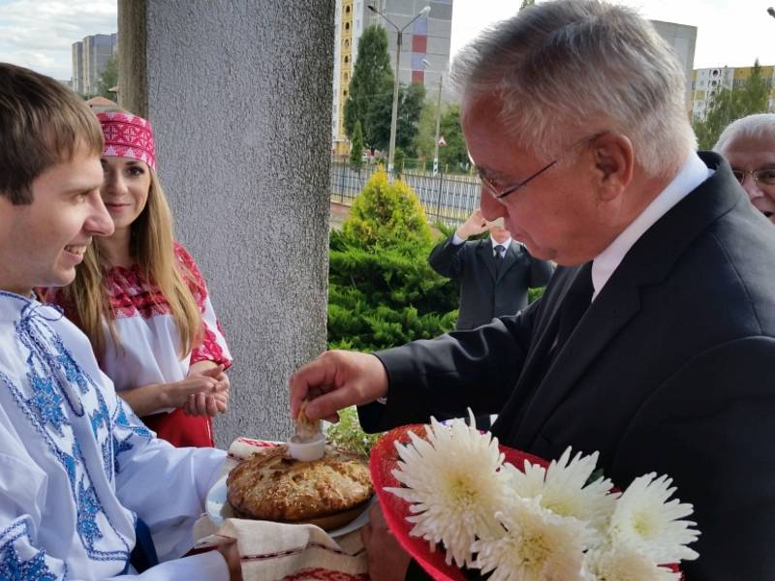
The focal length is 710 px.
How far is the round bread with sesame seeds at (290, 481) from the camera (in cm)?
152.4
